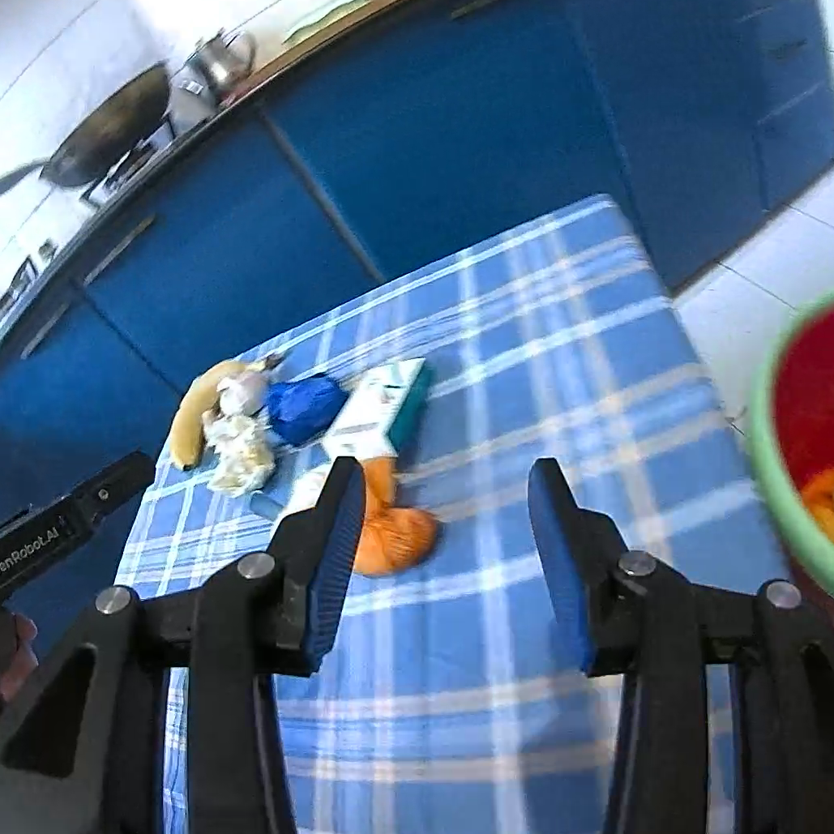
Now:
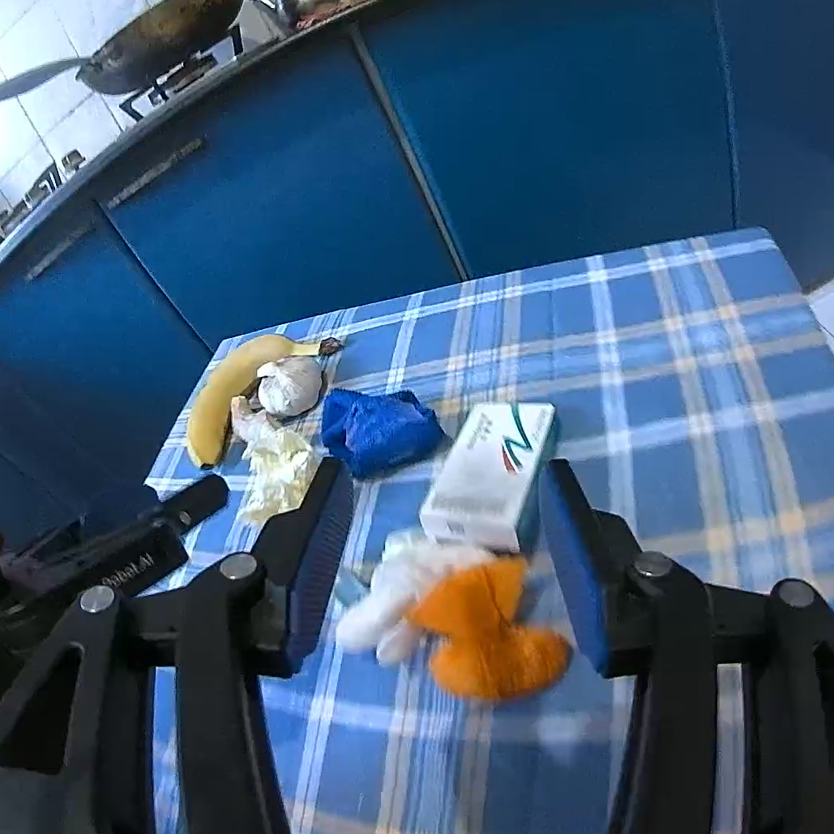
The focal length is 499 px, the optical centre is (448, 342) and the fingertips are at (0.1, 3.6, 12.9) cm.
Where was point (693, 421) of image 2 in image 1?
[531, 346]
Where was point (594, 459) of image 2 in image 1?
[457, 392]
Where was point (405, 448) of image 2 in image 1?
[323, 413]
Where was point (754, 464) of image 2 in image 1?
[582, 368]
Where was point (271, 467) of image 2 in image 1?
[230, 445]
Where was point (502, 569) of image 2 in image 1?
[377, 466]
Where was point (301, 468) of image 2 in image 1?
[249, 439]
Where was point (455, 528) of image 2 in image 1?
[346, 448]
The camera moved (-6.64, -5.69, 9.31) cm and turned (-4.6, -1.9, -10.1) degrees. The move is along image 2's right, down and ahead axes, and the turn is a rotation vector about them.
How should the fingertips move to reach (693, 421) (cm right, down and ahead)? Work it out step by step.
In image 1: (531, 346)
Lens distortion: too large to triangulate
Depth ≈ 25.1 cm
Right of the camera ≈ 13.6 cm
Down from the camera ≈ 4.4 cm
Offset = (right, down, depth) − fingertips = (13.6, 4.4, 25.1) − (0.1, 3.6, 12.9) = (13.5, 0.8, 12.2) cm
Would the fingertips close on that exact spot? no
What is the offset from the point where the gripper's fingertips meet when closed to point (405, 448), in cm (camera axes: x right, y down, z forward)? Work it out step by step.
In image 1: (323, 413)
Lens distortion: small
With the camera's turn undone = (323, 413) rotated by (4.6, 1.9, 10.1) degrees = (334, 351)
Shift in y = 351 − 448 = -97 px
Pixels from centre = 351 − 342 = 9 px
Depth = (focal length × move down − pixels from centre × move ahead) ÷ shift = (499 × (-5.69) − 9 × 9.31) ÷ (-97) = (-2839.31 − 83.79) ÷ (-97) = -2923.1 ÷ (-97) = 30.1 cm
Right of the camera ≈ -2.7 cm
Down from the camera ≈ 6.5 cm
Offset = (right, down, depth) − fingertips = (-2.7, 6.5, 30.1) − (0.1, 3.6, 12.9) = (-2.8, 2.9, 17.2) cm
Would the fingertips close on that exact spot? no
